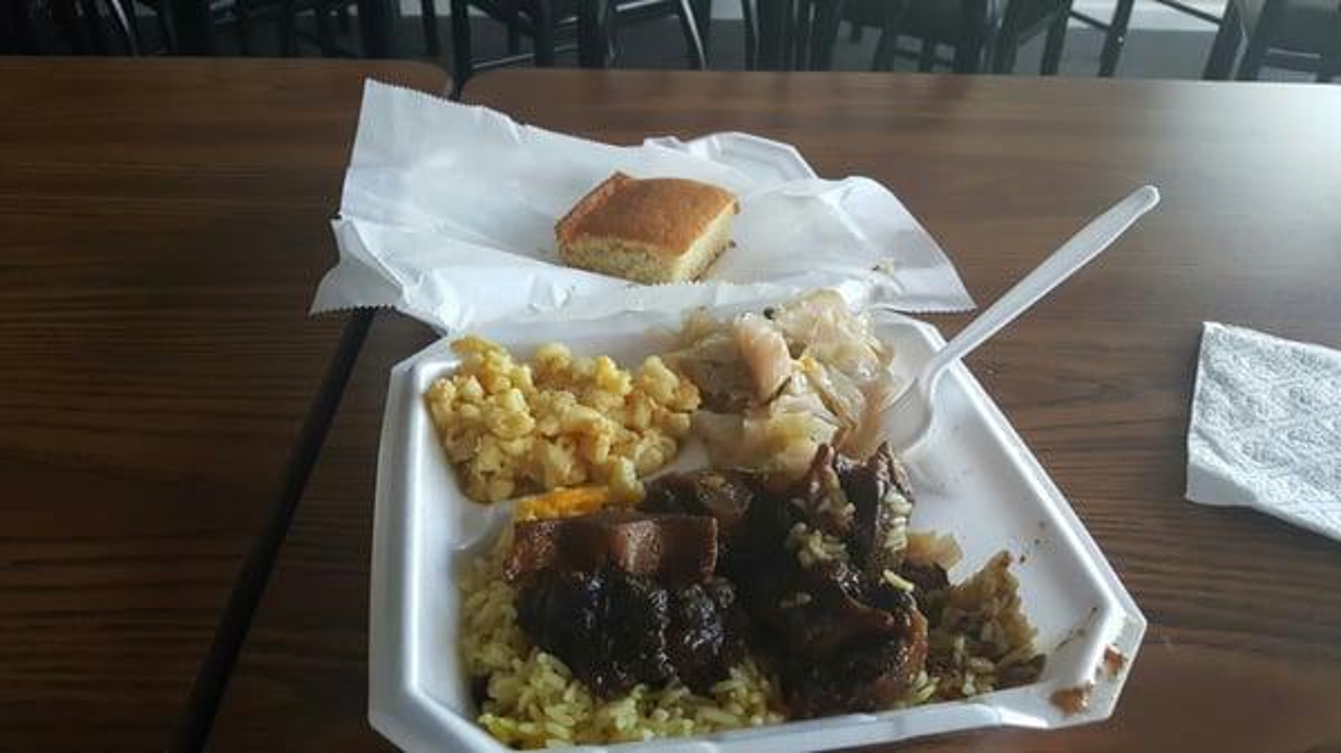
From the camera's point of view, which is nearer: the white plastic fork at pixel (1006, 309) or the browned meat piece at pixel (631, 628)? the browned meat piece
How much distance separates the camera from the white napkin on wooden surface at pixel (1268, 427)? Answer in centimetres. about 60 centimetres
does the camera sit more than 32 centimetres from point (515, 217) yes
